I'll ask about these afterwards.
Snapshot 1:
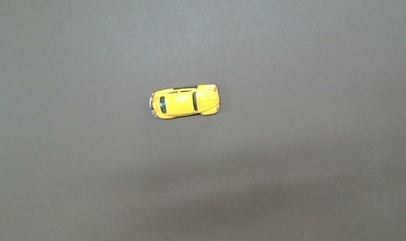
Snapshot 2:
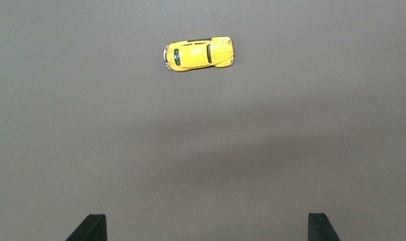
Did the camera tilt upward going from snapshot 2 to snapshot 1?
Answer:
Yes.
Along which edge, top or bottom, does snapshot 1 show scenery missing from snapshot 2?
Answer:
Top.
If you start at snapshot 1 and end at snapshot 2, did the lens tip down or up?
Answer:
Down.
